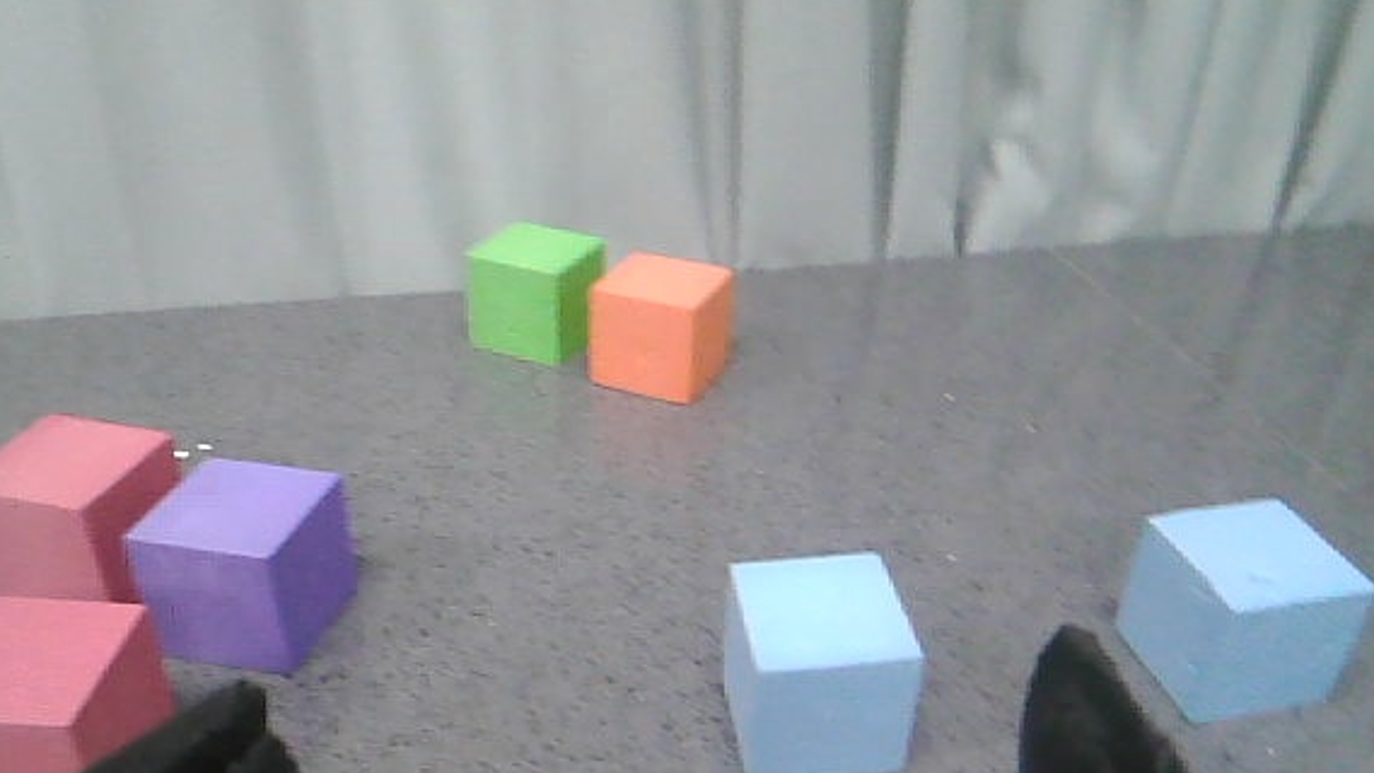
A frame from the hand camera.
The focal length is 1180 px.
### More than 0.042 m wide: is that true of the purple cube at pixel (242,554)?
yep

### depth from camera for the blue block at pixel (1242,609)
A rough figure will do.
I'd estimate 43 cm.

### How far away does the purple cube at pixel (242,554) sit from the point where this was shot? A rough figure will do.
Its depth is about 44 cm.

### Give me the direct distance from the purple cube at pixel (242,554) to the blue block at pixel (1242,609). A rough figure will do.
Around 37 cm.

